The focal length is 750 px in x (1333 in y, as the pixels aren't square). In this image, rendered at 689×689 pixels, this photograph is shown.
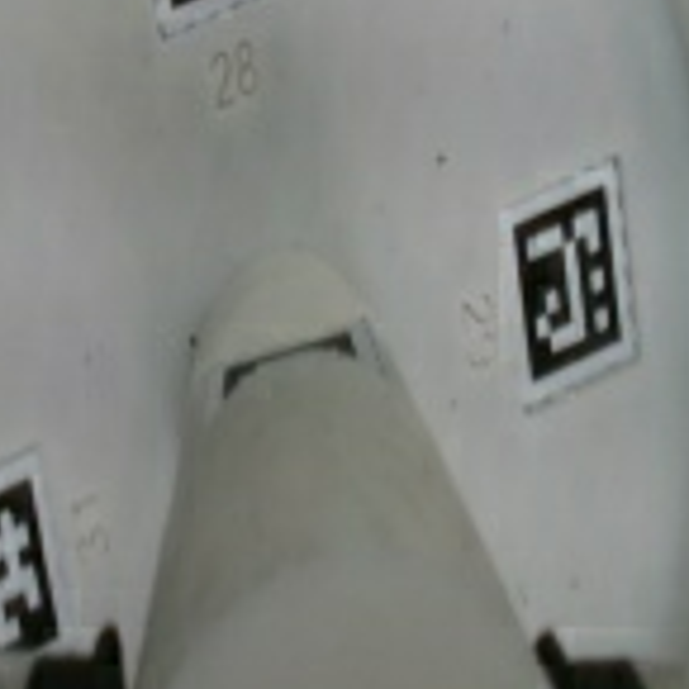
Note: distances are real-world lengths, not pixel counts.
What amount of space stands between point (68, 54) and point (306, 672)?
0.340 feet

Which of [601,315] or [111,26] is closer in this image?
[111,26]

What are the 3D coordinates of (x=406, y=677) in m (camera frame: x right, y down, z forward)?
(0.005, 0.016, 0.064)

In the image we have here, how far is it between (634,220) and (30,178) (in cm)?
12.3

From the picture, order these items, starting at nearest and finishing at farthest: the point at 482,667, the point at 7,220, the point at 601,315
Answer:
the point at 482,667
the point at 7,220
the point at 601,315

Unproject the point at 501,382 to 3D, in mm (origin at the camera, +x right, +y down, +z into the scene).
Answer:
(33, 4, 162)

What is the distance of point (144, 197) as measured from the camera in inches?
5.74

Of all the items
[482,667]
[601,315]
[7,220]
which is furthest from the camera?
[601,315]

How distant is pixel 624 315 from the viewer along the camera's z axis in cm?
16.4

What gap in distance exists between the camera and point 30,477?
0.480 feet

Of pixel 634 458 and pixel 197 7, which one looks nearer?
pixel 197 7

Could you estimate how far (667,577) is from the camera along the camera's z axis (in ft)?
0.56

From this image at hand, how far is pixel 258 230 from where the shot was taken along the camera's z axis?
150 mm

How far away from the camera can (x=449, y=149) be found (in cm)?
15.6

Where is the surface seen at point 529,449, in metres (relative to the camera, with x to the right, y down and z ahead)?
(0.039, 0.012, 0.164)

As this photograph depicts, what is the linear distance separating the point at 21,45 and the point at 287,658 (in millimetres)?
106

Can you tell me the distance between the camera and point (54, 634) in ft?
0.49

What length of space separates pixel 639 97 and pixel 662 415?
3.8 centimetres

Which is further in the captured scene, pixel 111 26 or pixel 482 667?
pixel 111 26

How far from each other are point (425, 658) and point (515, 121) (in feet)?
0.35

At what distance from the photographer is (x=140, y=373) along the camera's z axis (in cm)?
14.8

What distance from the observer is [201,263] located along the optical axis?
0.15 m
